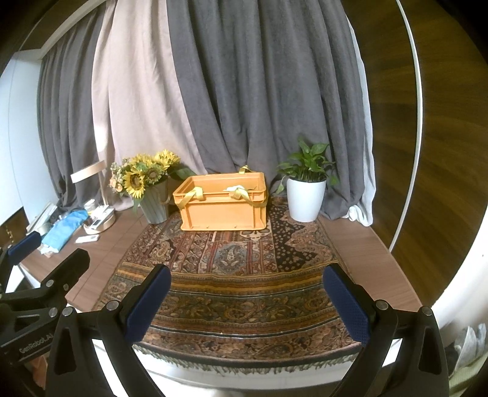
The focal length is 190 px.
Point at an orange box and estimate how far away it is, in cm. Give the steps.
Location: (202, 199)
Edge pixels: (175, 202), (267, 200)
Span in pixels = √((267 − 175)² + (202 − 200)²) = 92 px
Real span ≈ 29.4 cm
Distance from the camera = focal length × real span ÷ span in pixels = 190 × 29.4 ÷ 92 = 60.7 cm
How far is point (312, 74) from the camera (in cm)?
47.6
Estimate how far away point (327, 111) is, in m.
0.53
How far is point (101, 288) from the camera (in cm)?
38.7
